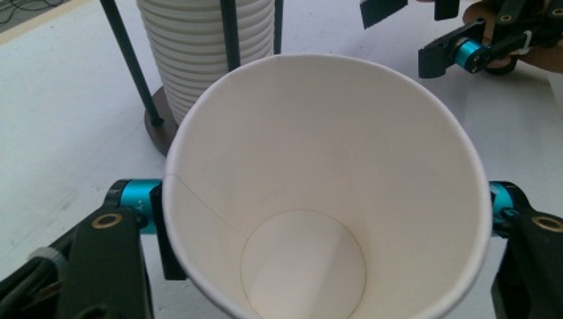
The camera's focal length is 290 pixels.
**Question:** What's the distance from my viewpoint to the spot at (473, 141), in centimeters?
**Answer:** 21.1

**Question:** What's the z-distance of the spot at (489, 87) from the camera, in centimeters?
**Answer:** 25.7

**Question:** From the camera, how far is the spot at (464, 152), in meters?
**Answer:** 0.071

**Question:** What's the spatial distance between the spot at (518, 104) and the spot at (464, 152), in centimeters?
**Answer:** 23.5

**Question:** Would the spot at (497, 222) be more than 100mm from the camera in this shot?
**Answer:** No.

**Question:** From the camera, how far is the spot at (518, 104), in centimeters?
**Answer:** 24.1

